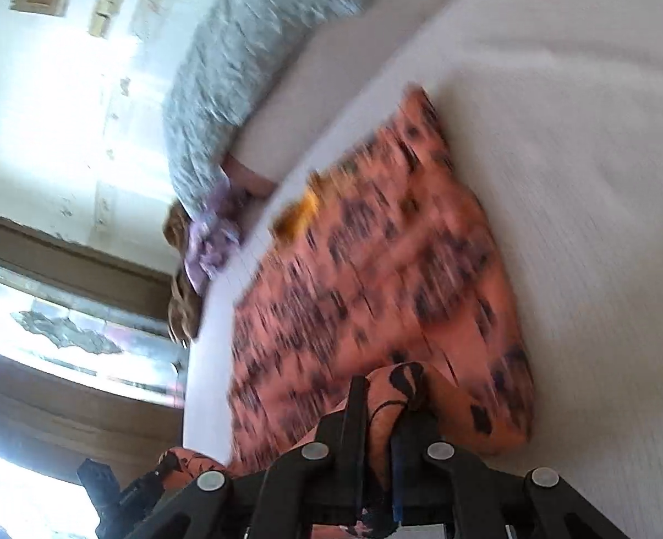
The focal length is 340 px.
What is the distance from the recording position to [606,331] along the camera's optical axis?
0.418 ft

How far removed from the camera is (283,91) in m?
0.588

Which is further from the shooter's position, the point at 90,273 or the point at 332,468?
the point at 90,273

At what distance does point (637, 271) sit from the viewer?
4.71 inches

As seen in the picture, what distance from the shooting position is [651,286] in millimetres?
111

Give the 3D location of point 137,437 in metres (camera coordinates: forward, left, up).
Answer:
(1.090, 0.811, -0.650)

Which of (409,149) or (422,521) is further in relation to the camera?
(409,149)

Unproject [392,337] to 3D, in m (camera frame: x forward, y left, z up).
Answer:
(0.243, -0.044, -0.050)

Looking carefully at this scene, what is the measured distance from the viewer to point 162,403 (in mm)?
1246

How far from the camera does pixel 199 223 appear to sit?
0.823 metres

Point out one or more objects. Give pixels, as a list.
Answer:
- window (37, 325)

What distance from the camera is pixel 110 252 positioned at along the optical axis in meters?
1.360

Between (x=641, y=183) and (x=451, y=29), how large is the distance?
358mm

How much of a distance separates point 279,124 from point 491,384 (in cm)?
63.4

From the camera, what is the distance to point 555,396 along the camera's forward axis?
14.0cm

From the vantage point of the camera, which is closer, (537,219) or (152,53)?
(537,219)
